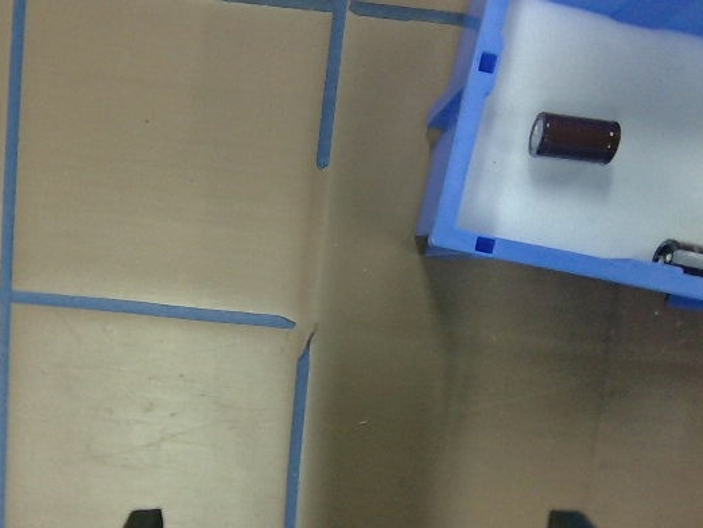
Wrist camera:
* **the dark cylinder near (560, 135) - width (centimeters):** 3
